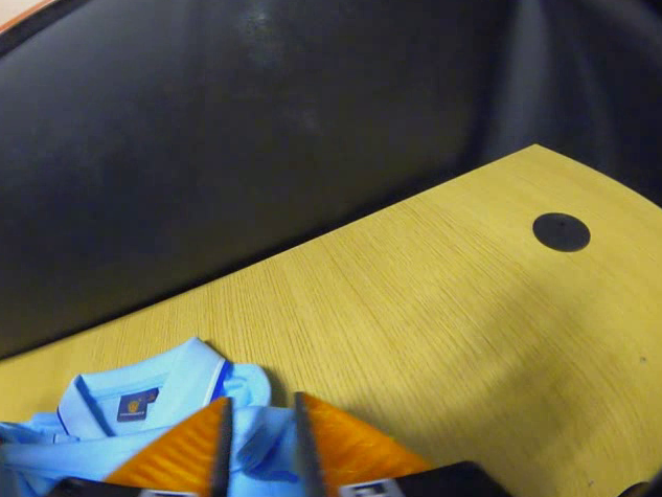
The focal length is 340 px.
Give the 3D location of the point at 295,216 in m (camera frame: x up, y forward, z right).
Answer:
(0.034, 0.304, -0.032)

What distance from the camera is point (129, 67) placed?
0.173 meters

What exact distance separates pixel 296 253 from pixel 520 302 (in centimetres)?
19.4

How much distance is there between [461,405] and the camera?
0.157 metres

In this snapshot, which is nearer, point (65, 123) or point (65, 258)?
point (65, 123)

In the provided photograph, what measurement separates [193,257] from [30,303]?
190 mm

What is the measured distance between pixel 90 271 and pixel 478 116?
45.6cm

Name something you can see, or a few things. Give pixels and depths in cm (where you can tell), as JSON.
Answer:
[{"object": "collar", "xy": [135, 398], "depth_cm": 19.6}, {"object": "shirt", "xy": [81, 467]}]

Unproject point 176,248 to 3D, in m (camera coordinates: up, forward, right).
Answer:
(0.000, 0.271, -0.135)

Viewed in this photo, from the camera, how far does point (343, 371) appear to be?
0.192 meters

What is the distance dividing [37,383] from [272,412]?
27.5cm

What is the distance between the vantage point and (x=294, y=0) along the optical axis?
7.64 inches

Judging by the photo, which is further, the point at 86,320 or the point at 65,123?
the point at 86,320

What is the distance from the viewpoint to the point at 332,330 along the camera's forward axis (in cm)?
22.2

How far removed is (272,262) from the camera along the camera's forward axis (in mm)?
298

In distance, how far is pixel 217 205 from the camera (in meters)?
0.265

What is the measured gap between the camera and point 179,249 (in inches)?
10.73

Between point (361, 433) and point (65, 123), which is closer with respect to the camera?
point (361, 433)
